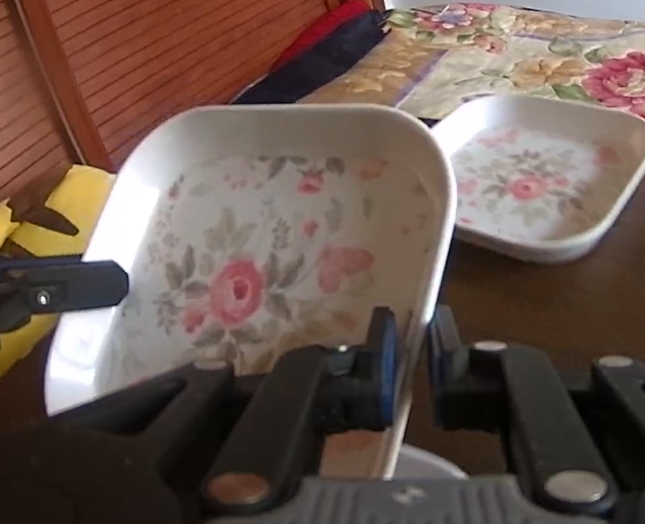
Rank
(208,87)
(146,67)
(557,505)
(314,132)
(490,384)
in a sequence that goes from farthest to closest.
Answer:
(208,87) → (146,67) → (314,132) → (490,384) → (557,505)

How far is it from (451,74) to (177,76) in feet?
1.749

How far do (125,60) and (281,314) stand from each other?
866mm

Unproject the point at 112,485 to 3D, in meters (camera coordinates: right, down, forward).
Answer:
(-0.025, 0.027, 0.062)

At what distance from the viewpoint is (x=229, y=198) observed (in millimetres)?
206

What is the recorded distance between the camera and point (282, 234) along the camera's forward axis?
0.190m

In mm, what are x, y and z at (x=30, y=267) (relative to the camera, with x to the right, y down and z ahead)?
(-111, 5, 198)

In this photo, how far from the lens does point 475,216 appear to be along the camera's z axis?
332 millimetres

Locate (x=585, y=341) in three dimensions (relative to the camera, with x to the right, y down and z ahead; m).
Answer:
(0.118, 0.039, 0.242)

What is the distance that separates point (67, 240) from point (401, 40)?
2.867 ft

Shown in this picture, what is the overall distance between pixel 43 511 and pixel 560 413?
66mm

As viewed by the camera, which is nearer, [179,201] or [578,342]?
[179,201]

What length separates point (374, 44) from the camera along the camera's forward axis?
1208 mm

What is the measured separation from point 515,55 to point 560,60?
106mm

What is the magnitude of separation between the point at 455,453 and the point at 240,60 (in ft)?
3.380

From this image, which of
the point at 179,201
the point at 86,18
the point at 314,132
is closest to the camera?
the point at 314,132

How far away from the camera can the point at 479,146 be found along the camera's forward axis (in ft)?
1.276

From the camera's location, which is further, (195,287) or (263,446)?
(195,287)

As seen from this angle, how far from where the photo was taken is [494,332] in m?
0.264

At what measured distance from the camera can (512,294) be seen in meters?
0.278

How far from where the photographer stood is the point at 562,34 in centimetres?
114.5

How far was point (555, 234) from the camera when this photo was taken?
0.298 meters
